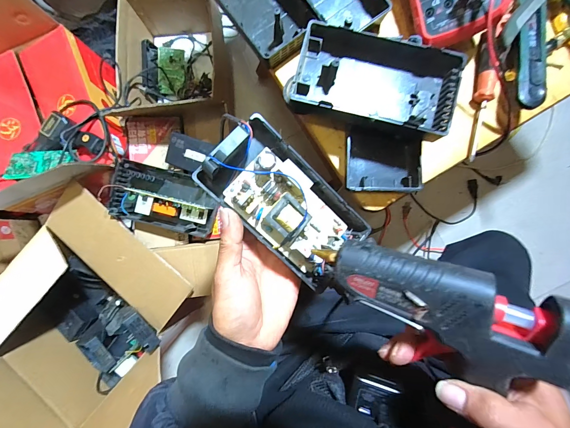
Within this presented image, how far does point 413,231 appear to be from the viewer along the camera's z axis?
0.87m

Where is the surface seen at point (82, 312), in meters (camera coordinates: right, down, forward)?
(-0.575, 0.279, 0.790)

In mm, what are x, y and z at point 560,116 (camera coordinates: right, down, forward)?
(802, -283, 810)

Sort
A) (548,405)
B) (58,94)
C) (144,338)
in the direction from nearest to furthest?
(548,405) → (144,338) → (58,94)

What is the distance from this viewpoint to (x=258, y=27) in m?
0.36

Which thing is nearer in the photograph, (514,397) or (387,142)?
(514,397)

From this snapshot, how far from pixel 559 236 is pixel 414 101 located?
879 millimetres

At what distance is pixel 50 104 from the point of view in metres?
0.70

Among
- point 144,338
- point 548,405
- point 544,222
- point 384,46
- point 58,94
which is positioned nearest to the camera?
point 548,405

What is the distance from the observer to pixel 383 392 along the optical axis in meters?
0.30

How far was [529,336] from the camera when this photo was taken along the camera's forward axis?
0.594ft

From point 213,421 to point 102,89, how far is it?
2.739 ft

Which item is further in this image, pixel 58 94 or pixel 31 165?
pixel 58 94

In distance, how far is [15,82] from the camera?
68.2cm

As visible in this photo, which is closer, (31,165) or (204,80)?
(31,165)

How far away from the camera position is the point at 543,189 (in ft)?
2.69

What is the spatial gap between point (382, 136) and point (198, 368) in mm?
313

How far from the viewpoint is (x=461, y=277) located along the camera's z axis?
0.612 ft

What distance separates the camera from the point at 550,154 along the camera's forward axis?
0.82 metres

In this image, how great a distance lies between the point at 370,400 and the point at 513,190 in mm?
845

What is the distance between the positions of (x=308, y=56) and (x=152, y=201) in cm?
41.3

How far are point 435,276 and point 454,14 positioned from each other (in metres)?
0.30

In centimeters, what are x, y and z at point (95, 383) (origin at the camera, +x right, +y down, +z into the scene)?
(-49.4, 44.2, 72.4)
